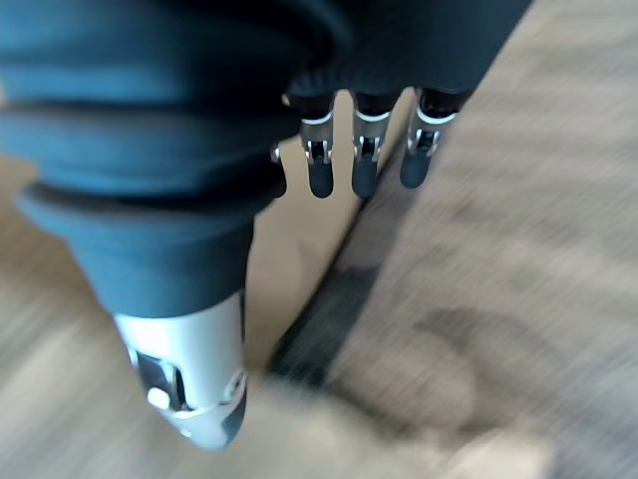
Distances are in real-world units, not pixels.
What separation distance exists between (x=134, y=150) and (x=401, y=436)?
288 mm

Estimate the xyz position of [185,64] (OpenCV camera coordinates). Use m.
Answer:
(-0.015, -0.024, 0.040)

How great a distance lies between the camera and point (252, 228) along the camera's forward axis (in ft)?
0.21

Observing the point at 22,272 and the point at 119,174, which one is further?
the point at 22,272

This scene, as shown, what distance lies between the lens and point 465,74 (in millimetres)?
69

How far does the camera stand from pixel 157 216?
48 mm

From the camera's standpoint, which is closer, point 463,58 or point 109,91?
point 109,91

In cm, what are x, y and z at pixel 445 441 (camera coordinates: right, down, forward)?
(11.0, 14.6, 24.3)

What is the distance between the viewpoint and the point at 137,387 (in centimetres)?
14.9

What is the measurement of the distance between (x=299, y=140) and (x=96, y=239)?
0.24 m

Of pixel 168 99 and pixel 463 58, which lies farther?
pixel 463 58

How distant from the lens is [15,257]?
13.3 centimetres

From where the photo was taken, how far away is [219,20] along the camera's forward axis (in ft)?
0.13

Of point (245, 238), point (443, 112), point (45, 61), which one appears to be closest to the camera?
point (45, 61)

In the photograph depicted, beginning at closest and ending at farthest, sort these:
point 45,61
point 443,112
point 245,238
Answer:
point 45,61
point 245,238
point 443,112

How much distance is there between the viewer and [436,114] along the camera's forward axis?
4.57 inches

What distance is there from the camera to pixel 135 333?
0.207 feet

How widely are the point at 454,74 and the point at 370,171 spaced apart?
0.10m

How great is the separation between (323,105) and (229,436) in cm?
11.6

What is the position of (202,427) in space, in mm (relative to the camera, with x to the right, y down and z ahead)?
(-28, 48, 86)

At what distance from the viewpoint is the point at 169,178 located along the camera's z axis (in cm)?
4.6

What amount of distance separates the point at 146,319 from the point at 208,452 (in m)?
0.18

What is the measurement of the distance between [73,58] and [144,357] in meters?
0.06
